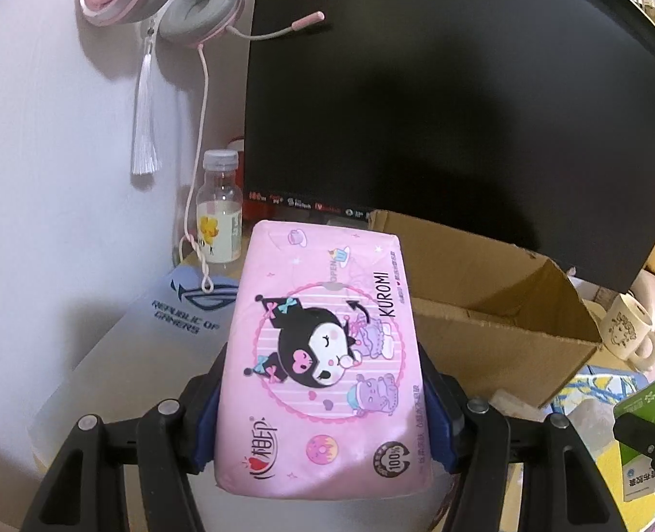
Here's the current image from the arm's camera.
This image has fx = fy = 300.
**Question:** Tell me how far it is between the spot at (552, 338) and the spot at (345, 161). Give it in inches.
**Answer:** 9.8 in

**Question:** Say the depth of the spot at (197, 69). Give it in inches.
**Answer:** 12.6 in

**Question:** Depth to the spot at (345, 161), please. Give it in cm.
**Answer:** 29.1 cm

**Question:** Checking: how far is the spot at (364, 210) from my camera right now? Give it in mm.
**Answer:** 319 mm

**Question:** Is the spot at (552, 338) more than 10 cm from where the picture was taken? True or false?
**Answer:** true

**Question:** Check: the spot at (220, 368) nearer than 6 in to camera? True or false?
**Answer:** true

